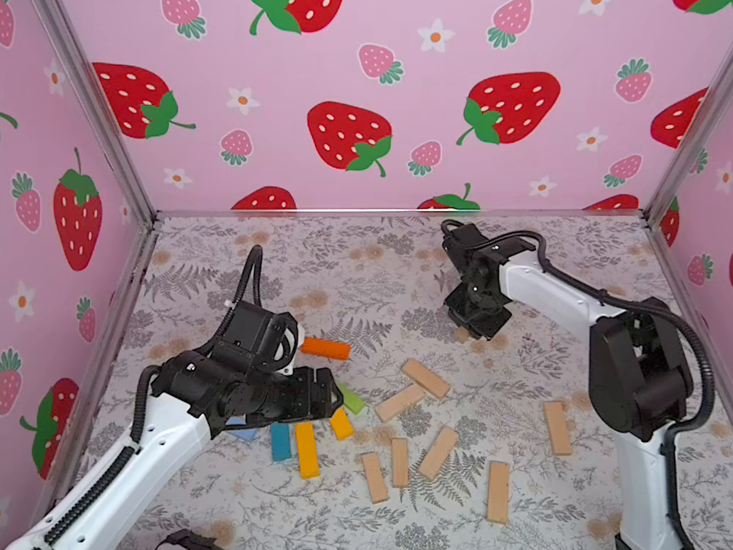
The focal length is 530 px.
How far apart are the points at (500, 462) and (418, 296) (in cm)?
35.8
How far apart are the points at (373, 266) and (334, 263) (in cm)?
8.4
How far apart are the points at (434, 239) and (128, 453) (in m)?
0.83
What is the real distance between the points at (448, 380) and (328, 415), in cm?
34.7
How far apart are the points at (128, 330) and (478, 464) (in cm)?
70.1
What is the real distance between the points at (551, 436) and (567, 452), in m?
0.04
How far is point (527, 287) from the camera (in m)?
0.68
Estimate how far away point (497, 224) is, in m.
1.22
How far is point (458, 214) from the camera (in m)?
1.25
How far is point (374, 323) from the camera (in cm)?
104.5
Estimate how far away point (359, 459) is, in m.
0.87
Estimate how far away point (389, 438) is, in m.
0.90
